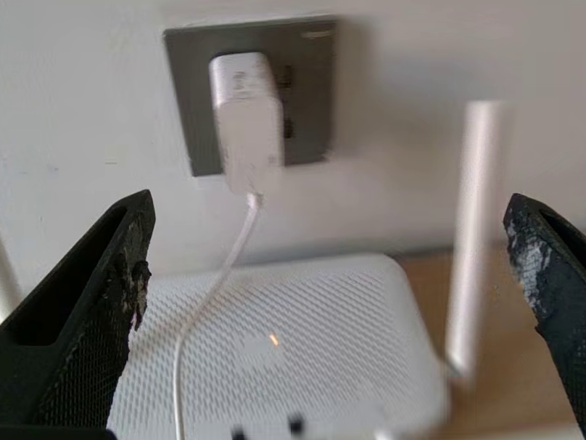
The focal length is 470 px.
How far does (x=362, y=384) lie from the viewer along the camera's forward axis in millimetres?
262

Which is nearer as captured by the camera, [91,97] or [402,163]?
[91,97]

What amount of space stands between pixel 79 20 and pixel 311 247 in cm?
20.3

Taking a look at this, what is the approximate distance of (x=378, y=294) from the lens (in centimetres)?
30.4

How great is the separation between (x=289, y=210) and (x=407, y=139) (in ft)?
0.293

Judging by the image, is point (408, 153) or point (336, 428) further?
point (408, 153)

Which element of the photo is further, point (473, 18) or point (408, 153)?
point (408, 153)

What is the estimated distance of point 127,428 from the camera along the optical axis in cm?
25.4

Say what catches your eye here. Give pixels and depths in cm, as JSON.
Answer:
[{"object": "adapter", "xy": [246, 122], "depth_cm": 20.1}, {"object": "wall socket", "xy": [304, 88], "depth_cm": 26.0}, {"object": "router", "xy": [291, 335], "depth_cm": 28.8}]

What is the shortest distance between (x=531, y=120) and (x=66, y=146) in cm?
28.6

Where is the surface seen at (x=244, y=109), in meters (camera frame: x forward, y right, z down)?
(0.197, -0.020, -0.045)

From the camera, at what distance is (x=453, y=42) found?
0.871 feet

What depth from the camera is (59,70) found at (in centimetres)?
24.0

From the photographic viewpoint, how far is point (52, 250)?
1.031ft

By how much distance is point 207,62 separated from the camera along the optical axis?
240 millimetres

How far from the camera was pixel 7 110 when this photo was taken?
249 mm

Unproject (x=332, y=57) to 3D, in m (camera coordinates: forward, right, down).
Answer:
(0.247, 0.020, -0.084)

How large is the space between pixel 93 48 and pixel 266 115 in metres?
0.104
